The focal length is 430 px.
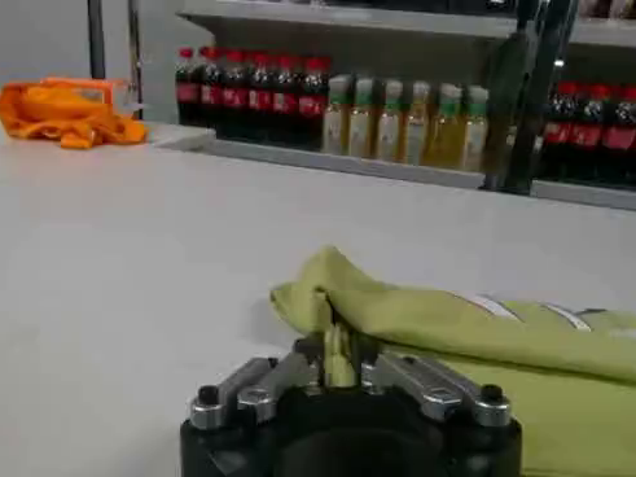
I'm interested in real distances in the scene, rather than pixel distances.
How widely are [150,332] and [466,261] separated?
10.28 inches

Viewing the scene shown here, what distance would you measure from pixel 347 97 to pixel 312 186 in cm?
66.0

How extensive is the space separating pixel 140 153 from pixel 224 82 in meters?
0.600

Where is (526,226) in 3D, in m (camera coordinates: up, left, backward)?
(0.014, -0.236, -0.488)

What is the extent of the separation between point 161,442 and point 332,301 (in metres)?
0.112

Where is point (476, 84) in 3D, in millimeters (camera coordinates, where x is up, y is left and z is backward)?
(474, -487, -1329)

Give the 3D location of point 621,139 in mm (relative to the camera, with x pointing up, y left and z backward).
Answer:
(239, -729, -1037)

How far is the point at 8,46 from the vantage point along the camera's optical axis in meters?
1.871

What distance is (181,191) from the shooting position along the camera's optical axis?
47.7cm

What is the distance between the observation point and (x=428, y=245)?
1.285ft

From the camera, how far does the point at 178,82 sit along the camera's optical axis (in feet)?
3.886

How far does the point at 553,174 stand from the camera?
42.83 inches

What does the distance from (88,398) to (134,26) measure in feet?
3.714

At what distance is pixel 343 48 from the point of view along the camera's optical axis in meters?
1.363

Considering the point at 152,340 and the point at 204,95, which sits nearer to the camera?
the point at 152,340

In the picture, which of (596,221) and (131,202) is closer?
(131,202)

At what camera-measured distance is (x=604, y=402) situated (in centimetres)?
20.2

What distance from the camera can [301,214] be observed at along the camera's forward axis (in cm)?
43.9

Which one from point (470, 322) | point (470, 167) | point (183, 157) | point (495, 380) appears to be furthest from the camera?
point (470, 167)

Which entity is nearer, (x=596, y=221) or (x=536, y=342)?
(x=536, y=342)

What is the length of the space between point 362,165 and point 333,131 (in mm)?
119

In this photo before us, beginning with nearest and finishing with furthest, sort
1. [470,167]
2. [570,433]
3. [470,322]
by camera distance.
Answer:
[570,433] < [470,322] < [470,167]

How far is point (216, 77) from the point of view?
1.164 metres
